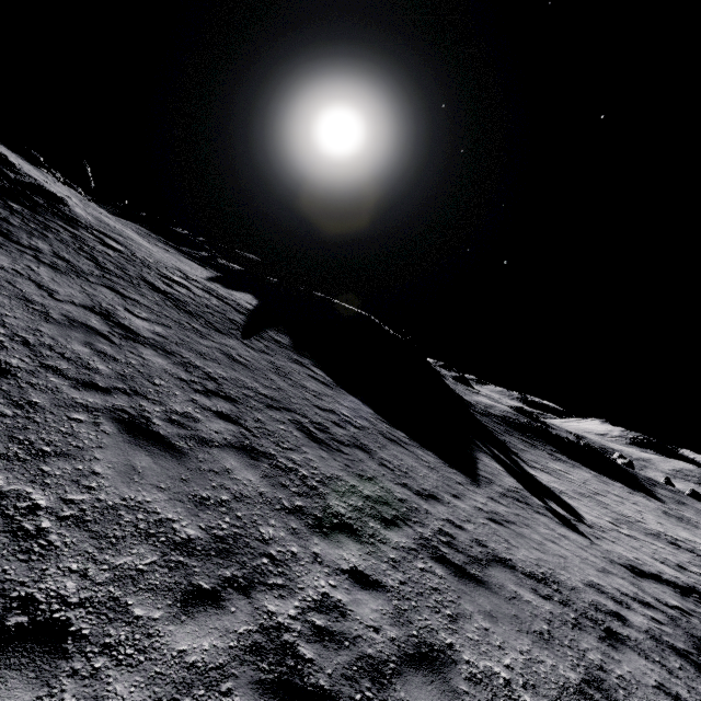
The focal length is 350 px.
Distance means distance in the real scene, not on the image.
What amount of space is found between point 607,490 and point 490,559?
91.2 feet

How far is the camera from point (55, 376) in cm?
566

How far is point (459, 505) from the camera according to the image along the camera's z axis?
31.7 ft

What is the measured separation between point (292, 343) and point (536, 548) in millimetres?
13953

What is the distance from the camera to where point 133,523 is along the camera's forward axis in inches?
155

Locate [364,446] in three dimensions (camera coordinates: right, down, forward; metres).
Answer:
(0.40, 2.77, 10.14)

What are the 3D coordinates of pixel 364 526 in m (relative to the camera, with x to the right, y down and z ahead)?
(0.25, 3.15, 6.28)

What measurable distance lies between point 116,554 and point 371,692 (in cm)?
288

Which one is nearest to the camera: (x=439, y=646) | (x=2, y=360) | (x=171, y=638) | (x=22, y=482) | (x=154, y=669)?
(x=154, y=669)

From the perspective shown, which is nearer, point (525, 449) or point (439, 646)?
point (439, 646)

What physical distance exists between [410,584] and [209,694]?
3362 mm

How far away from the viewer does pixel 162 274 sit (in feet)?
58.7

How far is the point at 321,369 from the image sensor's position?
1684 centimetres

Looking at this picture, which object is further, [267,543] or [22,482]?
[267,543]

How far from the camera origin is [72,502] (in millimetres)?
3791

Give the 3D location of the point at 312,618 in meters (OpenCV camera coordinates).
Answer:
(-0.43, 3.02, 3.96)

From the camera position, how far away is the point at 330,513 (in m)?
6.11

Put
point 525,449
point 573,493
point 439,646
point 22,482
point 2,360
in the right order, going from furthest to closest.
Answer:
point 525,449, point 573,493, point 2,360, point 439,646, point 22,482

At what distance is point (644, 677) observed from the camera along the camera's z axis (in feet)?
19.6

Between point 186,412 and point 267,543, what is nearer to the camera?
point 267,543

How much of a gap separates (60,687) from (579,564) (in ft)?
37.9

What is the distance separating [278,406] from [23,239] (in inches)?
400

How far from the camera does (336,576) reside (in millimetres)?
4766
